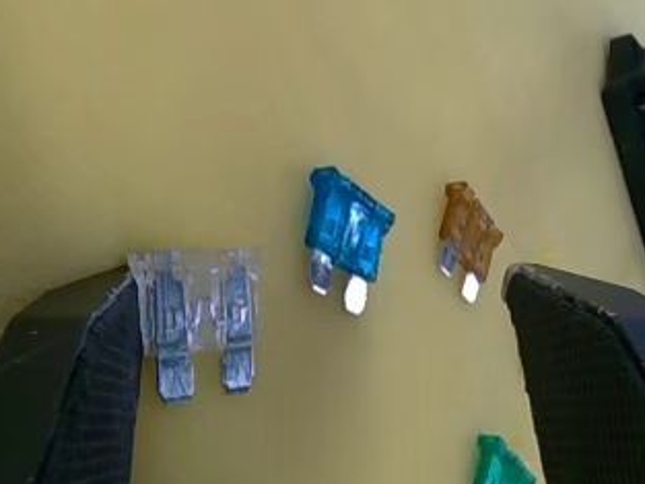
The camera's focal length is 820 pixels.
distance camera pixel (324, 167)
Approximately 130 mm
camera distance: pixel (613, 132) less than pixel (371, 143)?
No
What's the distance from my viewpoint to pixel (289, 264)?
Approximately 122 mm
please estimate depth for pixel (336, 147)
Approximately 138 mm
